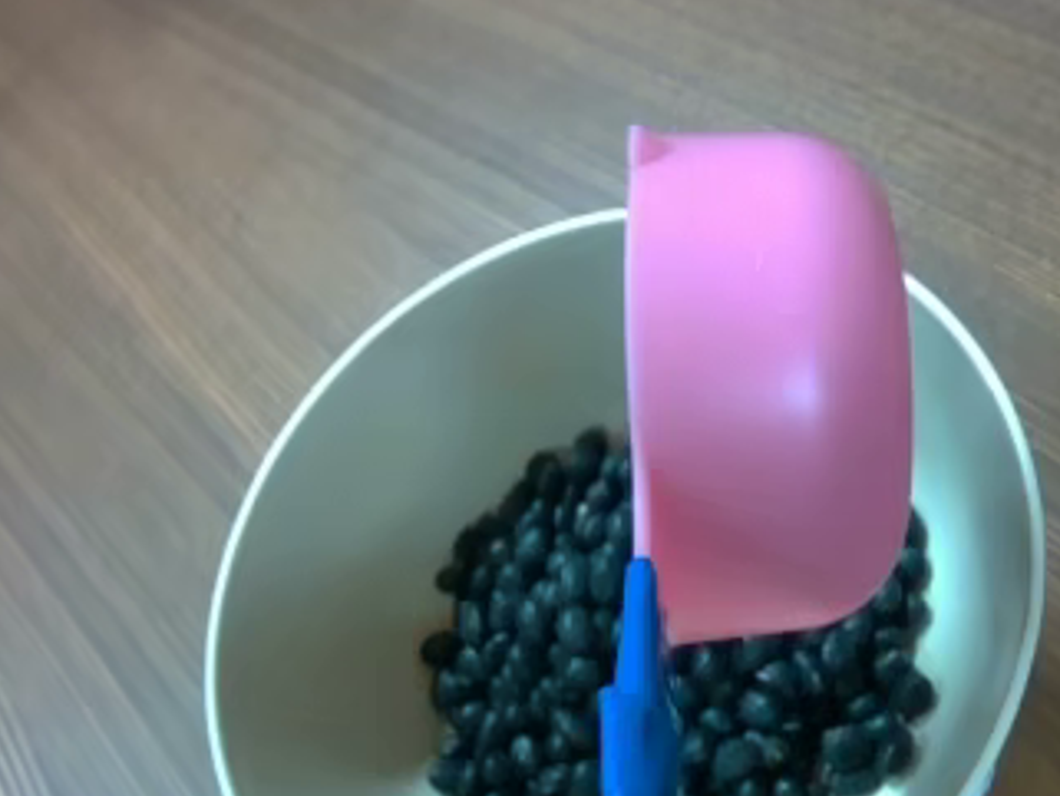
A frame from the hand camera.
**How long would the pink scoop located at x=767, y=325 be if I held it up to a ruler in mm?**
Approx. 63 millimetres.

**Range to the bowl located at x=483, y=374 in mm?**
Approx. 261 millimetres.

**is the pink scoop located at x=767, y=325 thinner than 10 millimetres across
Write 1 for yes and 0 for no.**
0

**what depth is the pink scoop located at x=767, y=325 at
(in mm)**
Approx. 125 millimetres.

